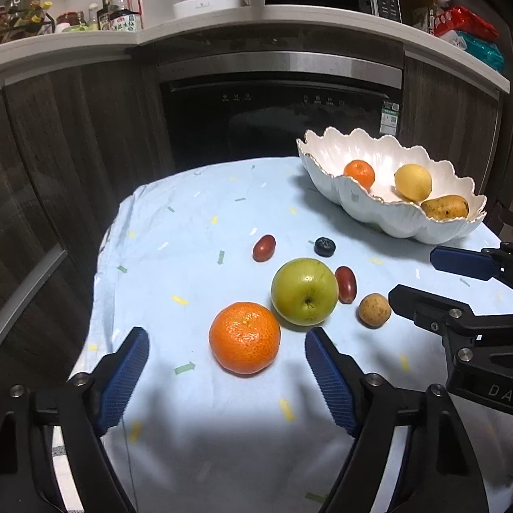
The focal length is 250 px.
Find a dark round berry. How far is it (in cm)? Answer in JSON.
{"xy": [323, 247], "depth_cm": 22.2}
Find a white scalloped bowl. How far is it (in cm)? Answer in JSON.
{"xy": [325, 154], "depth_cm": 33.1}
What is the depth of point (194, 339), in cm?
17.1
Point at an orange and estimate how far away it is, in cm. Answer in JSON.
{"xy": [245, 331], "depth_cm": 13.6}
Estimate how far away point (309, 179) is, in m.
0.34
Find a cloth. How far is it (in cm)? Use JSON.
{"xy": [203, 438], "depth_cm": 11.9}
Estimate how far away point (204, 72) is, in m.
0.45
